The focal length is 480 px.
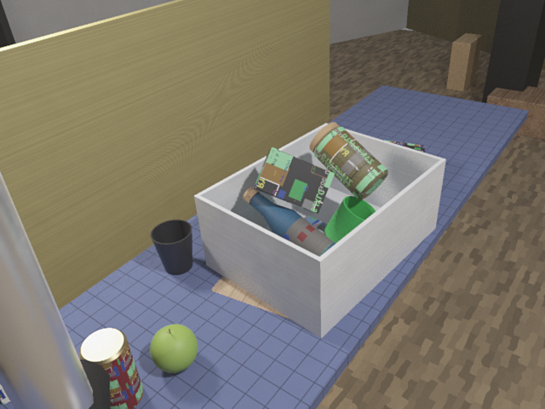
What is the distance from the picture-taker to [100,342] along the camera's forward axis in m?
0.685

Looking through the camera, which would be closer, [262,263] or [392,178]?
[262,263]

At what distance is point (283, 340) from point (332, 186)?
49.2 centimetres

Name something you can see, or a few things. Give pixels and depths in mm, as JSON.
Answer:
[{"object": "box", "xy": [294, 181], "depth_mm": 876}, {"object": "jar", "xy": [348, 160], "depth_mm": 935}, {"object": "bottle", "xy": [289, 224], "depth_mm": 874}, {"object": "cup", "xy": [177, 251], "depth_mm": 937}]

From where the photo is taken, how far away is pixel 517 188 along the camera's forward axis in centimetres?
248.1

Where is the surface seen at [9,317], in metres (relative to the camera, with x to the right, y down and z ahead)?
(-0.240, 0.103, 0.442)

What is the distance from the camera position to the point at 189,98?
135.4 centimetres

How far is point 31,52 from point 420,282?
5.212 ft

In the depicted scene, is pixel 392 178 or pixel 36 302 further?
pixel 392 178

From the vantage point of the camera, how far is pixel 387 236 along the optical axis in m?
0.877

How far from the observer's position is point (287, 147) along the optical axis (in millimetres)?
1051

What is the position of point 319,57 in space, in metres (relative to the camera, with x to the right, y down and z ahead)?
(0.179, -0.556, 1.833)

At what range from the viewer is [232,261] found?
91.6 centimetres

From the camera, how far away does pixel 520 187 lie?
2485 mm

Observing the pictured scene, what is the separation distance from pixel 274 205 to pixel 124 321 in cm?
34.6

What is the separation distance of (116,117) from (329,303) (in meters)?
0.714

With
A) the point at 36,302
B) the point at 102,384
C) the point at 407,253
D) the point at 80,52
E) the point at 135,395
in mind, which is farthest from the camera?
the point at 80,52

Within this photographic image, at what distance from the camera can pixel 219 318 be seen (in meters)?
0.874
